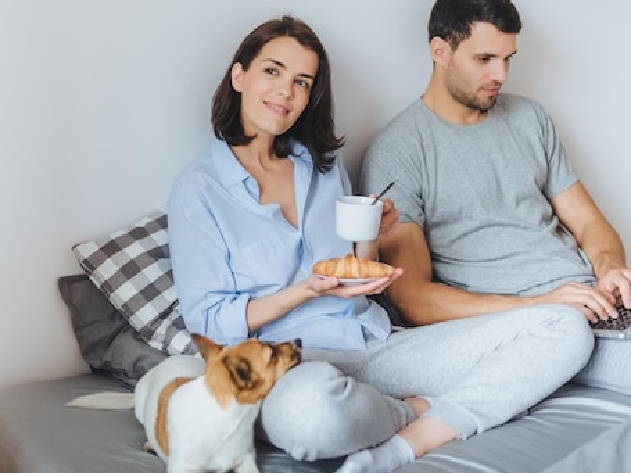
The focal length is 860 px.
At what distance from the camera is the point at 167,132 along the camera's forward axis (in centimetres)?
189

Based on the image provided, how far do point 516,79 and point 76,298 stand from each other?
1490 mm

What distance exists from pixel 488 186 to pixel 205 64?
760 mm

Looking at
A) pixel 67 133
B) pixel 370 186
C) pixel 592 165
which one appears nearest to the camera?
pixel 67 133

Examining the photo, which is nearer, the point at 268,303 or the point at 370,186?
the point at 268,303

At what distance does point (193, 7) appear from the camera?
1884mm

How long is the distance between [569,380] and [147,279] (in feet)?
2.96

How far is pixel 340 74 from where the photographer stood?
2.20 m

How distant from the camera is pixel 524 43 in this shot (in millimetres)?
2603

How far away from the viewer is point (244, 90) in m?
1.78

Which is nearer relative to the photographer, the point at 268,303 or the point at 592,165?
the point at 268,303

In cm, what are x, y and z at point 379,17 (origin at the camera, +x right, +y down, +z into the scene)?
(17, -57, 226)

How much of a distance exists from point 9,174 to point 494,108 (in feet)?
4.09

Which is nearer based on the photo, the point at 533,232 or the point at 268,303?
the point at 268,303

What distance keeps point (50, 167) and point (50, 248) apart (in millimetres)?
170

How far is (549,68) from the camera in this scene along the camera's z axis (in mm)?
2657

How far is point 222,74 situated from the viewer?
6.44 ft

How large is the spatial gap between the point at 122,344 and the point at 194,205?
34 centimetres

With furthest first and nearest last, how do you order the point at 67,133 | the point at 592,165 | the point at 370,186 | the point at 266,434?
the point at 592,165 → the point at 370,186 → the point at 67,133 → the point at 266,434

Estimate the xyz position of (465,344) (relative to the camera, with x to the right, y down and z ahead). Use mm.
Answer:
(290, 210, 1679)

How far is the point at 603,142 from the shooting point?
2.78 m

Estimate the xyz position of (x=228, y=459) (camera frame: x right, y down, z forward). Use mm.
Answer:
(-137, 349, 1341)

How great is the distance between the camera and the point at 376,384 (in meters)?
1.69
